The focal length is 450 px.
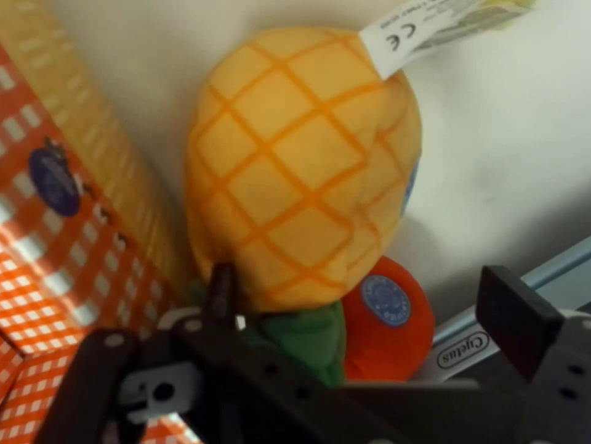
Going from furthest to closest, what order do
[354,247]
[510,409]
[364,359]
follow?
1. [364,359]
2. [354,247]
3. [510,409]

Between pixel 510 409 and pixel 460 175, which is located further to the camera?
pixel 460 175

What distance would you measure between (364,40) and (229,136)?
5.1 cm

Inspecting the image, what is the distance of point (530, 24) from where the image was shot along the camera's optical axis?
0.603 ft

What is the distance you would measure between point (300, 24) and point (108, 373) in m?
0.144

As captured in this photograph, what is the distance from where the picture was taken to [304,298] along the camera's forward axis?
0.484ft

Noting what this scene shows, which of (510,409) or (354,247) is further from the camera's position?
(354,247)

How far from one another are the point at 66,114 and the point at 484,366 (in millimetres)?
192

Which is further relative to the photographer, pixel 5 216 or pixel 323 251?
pixel 323 251

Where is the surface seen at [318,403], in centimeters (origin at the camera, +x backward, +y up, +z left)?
(-8.2, -3.3, -0.4)

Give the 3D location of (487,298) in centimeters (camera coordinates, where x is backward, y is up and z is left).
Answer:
(-15.6, -2.6, -6.4)

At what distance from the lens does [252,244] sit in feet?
0.478

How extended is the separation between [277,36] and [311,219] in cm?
6.2

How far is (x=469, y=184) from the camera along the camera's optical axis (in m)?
0.220

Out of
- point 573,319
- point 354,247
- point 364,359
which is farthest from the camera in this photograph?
point 364,359

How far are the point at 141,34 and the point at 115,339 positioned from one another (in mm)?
125

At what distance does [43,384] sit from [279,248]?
0.174 metres

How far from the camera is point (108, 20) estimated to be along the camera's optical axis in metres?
0.172

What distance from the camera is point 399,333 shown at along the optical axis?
0.630 feet

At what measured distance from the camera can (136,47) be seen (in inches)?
7.01

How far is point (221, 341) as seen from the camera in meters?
0.108

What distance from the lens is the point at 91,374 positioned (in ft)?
0.308

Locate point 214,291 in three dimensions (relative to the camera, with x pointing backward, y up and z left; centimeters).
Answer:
(-13.4, -2.1, 2.4)
